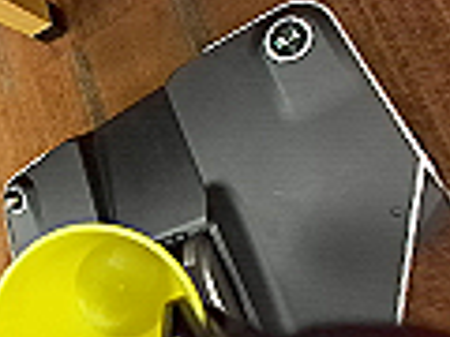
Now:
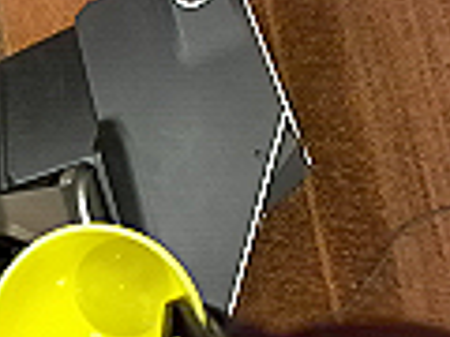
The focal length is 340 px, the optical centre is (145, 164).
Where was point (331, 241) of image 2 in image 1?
out of view
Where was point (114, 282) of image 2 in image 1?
out of view
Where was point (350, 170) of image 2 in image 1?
out of view
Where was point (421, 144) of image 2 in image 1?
out of view
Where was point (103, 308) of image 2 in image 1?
out of view
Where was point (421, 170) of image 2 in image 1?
out of view
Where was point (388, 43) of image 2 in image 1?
out of view
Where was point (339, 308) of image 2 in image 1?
out of view
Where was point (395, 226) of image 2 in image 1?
out of view
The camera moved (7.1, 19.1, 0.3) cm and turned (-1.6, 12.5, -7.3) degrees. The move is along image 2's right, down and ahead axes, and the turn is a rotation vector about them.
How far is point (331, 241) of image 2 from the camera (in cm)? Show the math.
Match in image 1: out of view, so can't triangulate
Depth by eye: about 62.3 cm
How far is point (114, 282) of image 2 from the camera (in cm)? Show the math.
Match in image 1: out of view, so can't triangulate
Depth by eye: about 17.0 cm
